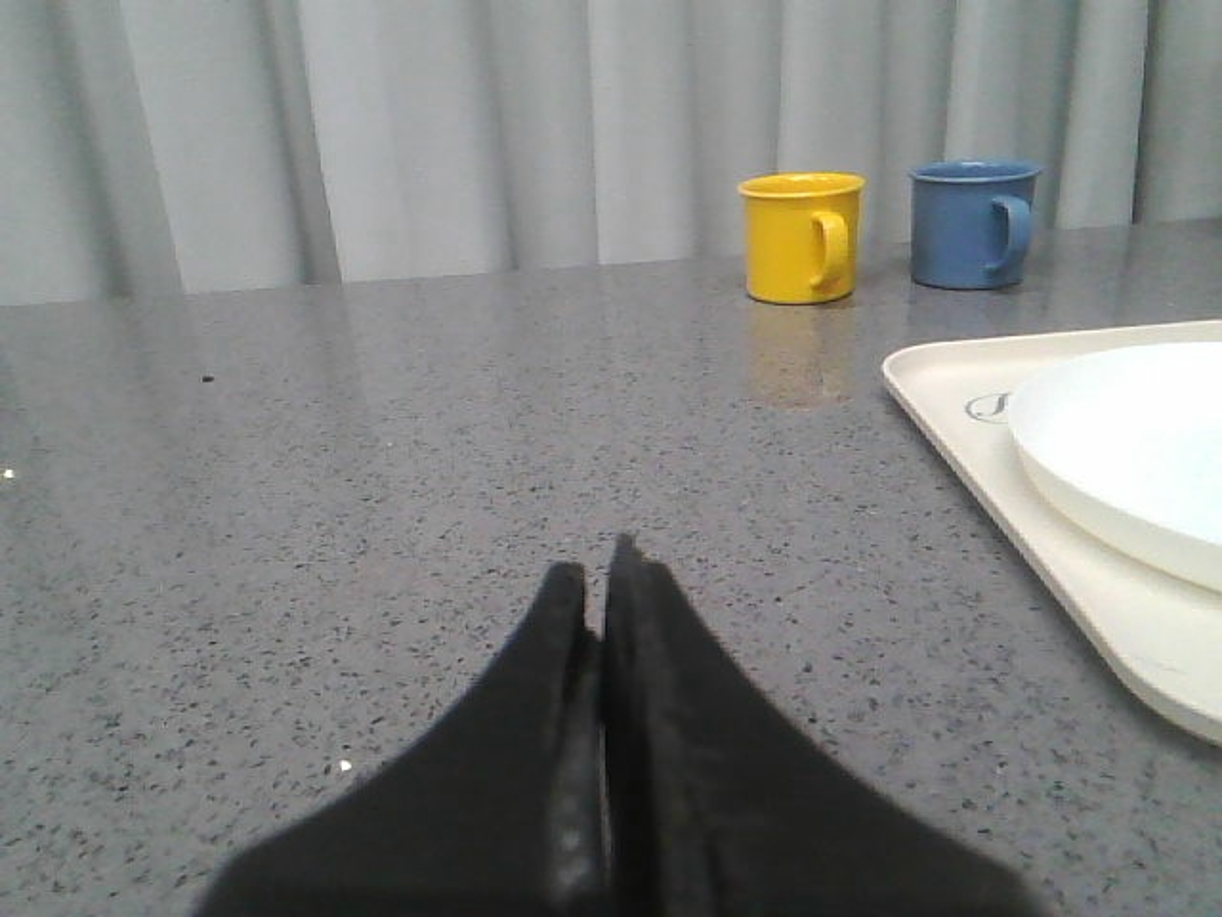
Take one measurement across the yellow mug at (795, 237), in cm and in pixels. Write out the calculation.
Actual span ≈ 6.4 cm
Edge pixels: (747, 237), (856, 237)
Apparent span = 856 - 747 = 109 px
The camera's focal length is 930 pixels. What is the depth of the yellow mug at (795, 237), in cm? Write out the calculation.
Distance from the camera = focal length · actual span / apparent span = 930 · 6.4 / 109 = 54.6 cm
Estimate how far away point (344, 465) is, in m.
0.40
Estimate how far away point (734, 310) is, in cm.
56.6
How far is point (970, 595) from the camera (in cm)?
27.4
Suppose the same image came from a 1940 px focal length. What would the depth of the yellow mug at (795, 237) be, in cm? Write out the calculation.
Distance from the camera = focal length · actual span / apparent span = 1940 · 6.4 / 109 = 113.9 cm
